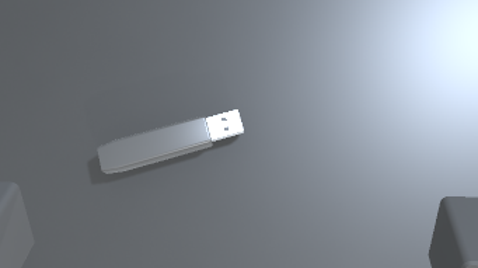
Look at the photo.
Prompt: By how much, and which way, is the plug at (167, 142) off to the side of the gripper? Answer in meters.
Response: 0.030 meters to the left

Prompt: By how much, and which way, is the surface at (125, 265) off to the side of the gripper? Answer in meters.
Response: 0.043 meters to the left

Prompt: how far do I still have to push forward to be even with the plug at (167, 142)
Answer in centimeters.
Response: 6.9 centimeters

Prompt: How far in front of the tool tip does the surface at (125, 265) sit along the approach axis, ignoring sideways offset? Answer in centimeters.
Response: 4.5 centimeters

